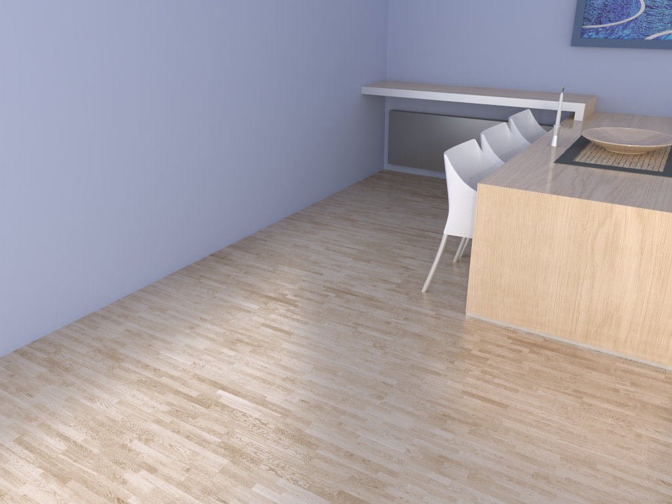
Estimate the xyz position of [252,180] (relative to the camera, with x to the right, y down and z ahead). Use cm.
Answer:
(-58, -50, 402)

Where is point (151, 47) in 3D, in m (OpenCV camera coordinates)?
(-0.98, -1.08, 3.08)

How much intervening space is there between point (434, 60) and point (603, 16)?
137 cm

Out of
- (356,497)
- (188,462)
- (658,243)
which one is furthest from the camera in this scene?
(658,243)

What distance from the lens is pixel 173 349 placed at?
2.77m

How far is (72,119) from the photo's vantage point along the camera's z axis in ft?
9.11

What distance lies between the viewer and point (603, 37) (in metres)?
4.27

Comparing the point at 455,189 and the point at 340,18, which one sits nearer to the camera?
the point at 455,189

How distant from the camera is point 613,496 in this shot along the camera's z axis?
194 cm

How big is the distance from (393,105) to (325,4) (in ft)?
4.40

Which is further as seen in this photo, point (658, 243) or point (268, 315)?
point (268, 315)

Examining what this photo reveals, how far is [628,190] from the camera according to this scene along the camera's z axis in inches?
104

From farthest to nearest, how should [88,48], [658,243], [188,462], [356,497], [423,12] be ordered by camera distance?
[423,12]
[88,48]
[658,243]
[188,462]
[356,497]

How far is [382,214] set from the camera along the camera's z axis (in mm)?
4493

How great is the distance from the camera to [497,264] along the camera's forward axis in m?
2.86

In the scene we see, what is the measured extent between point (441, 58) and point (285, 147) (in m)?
1.75

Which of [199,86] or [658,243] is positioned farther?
[199,86]

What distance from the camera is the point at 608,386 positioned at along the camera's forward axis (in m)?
2.49

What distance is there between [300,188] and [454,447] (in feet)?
9.12

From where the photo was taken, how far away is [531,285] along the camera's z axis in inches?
110

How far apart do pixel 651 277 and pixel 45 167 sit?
2.76m

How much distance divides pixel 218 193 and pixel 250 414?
1807mm

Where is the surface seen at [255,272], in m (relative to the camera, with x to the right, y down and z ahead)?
(-0.49, 0.13, 3.55)
